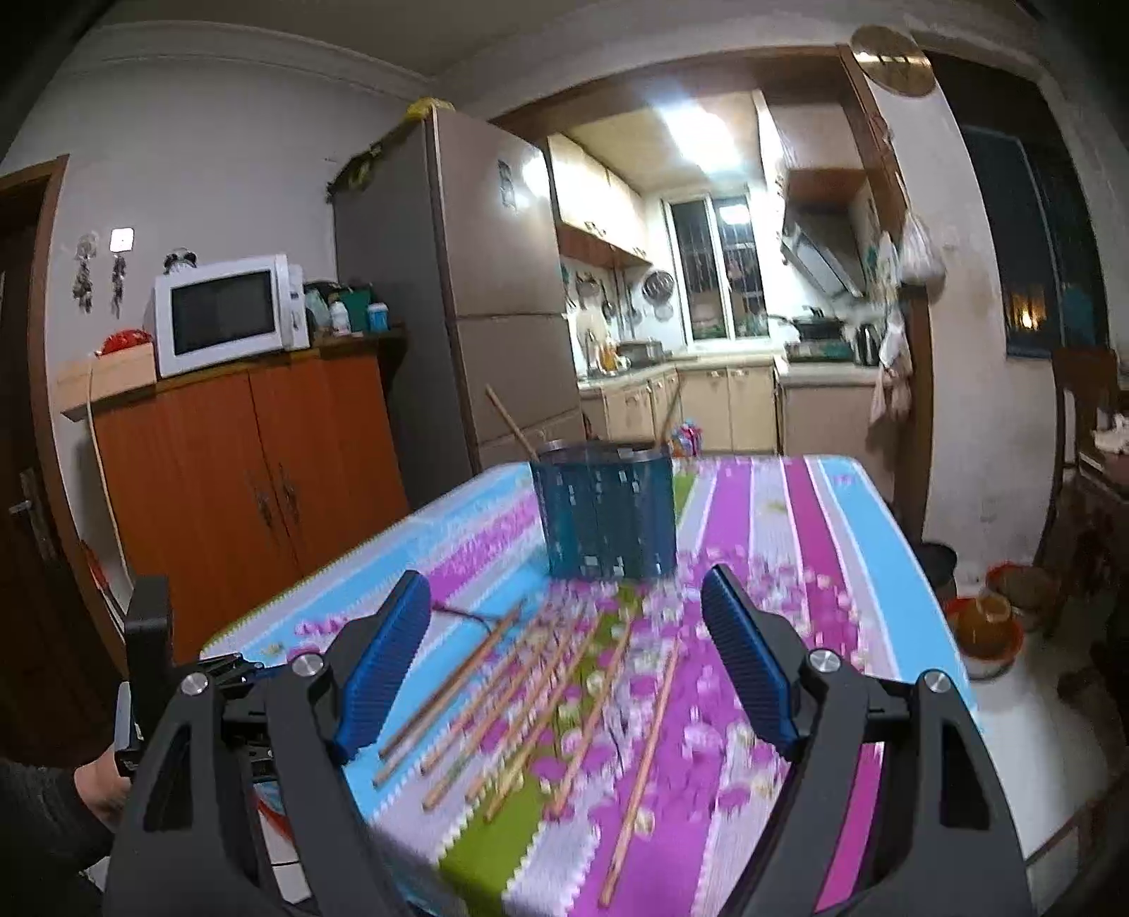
**Would a 30 centimeters slot accommodate the blue perforated plastic utensil basket widthwise?**
yes

**For this photo, is the fridge or the blue perforated plastic utensil basket closer to the camera?**
the blue perforated plastic utensil basket

